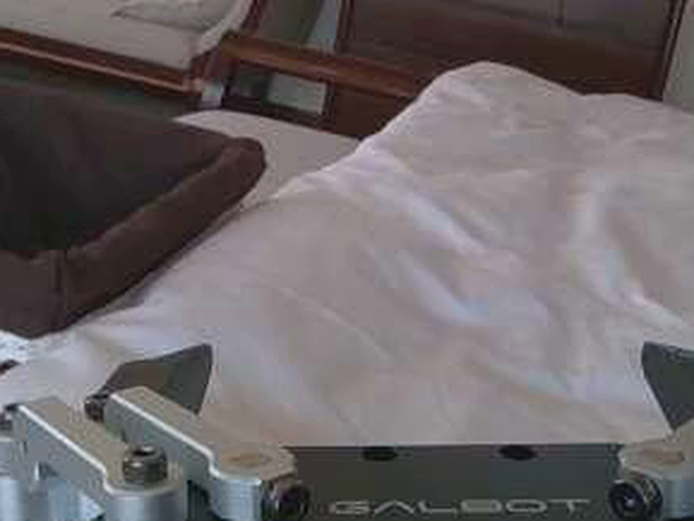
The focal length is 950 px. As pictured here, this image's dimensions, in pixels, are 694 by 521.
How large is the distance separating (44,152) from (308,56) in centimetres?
118.6

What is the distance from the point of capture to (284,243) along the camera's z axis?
0.535 meters

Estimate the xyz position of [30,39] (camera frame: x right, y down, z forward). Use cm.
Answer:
(-108.7, -75.8, 321.9)

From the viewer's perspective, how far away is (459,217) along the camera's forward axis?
2.348 ft

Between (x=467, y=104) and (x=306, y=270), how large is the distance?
2.686ft

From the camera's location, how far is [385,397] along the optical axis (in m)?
0.433

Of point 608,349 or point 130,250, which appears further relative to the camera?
point 608,349

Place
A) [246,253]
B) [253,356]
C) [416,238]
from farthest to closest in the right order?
[416,238] > [246,253] > [253,356]

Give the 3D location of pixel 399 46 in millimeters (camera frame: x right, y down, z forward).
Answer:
(183, -735, 3207)

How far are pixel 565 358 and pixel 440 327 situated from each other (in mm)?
74

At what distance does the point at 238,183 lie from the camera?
62.5 centimetres

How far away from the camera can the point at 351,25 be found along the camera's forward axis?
3.223 metres

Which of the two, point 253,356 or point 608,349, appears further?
point 608,349

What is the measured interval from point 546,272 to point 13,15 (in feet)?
9.804

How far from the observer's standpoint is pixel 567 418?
476 mm

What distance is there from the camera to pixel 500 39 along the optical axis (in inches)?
123.26

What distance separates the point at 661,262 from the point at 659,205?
6.88 inches

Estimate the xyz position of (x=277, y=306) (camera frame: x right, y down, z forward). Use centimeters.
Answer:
(-3.2, 2.1, 45.4)

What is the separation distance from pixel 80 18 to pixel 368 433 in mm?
3063

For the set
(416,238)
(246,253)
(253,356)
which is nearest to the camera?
(253,356)

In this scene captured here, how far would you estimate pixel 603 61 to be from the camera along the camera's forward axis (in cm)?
307.8

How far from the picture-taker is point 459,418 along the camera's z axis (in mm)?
436

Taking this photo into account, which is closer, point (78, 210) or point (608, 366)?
point (608, 366)
